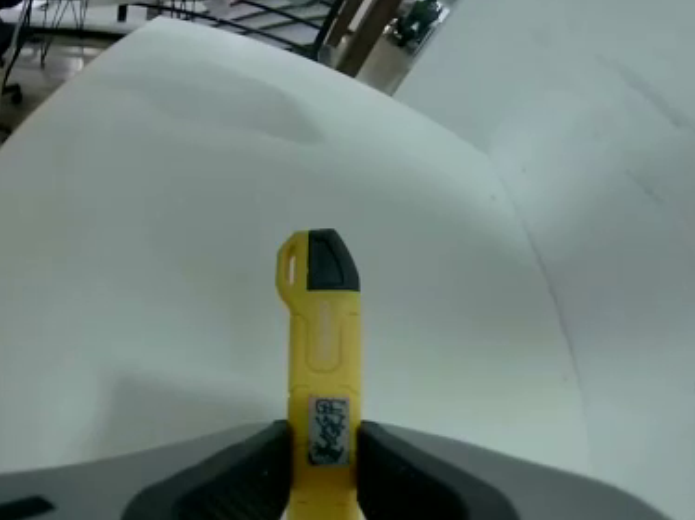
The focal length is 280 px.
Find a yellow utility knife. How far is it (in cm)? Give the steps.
Pixel: (324, 368)
Endpoints: (288, 424), (359, 421)
Size in pixels = sqrt((359 - 288)**2 + (424 - 421)**2) = 71 px
Real size ~ 2.8 cm
Depth = focal length * real size / size in pixels = 280 * 2.8 / 71 = 11.0 cm
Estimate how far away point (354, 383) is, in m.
0.106
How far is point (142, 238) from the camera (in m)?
0.148
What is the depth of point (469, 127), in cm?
54.2
